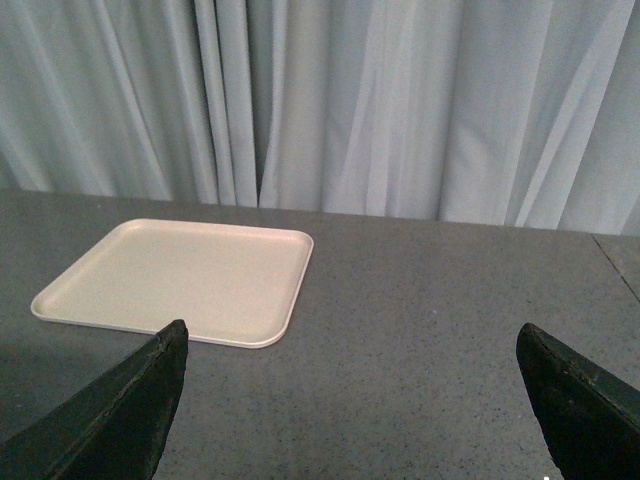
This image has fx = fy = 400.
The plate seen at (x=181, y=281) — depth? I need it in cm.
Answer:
52 centimetres.
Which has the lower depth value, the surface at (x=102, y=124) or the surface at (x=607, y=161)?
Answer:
The surface at (x=607, y=161).
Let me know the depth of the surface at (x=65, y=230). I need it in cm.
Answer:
64 centimetres.
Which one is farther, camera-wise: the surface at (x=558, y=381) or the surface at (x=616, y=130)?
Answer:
The surface at (x=616, y=130).
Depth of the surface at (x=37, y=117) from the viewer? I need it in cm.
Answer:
69 centimetres.
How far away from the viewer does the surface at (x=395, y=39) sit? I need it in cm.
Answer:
50 centimetres.
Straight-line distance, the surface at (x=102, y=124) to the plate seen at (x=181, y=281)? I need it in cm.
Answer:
36 centimetres.
